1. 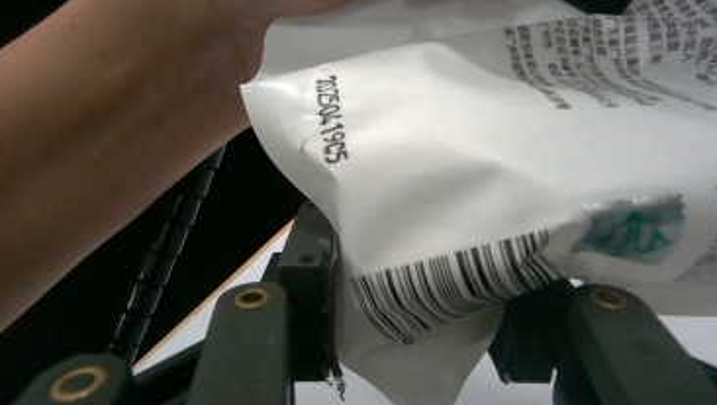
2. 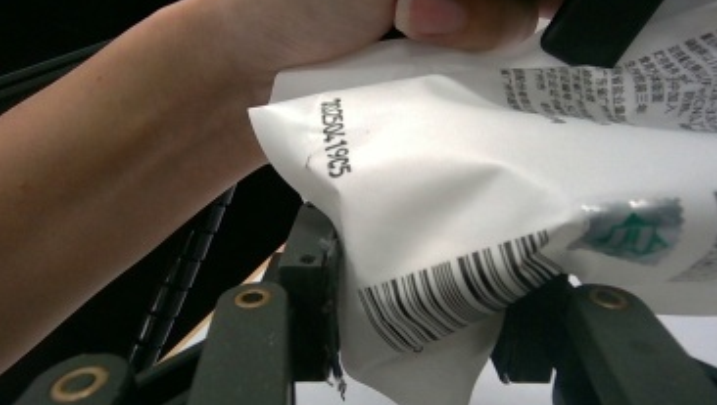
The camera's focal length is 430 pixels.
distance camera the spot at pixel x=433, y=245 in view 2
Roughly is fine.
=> 8 cm.
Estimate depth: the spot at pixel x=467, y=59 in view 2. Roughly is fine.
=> 12 cm.
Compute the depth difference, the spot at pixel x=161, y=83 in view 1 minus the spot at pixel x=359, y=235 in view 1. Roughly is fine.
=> Just about 6 cm.
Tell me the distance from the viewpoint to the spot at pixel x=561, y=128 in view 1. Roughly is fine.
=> Its depth is about 7 cm.
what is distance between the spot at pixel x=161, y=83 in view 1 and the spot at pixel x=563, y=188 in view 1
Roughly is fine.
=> 13 cm
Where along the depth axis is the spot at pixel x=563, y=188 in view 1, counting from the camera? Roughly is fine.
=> That's 7 cm.
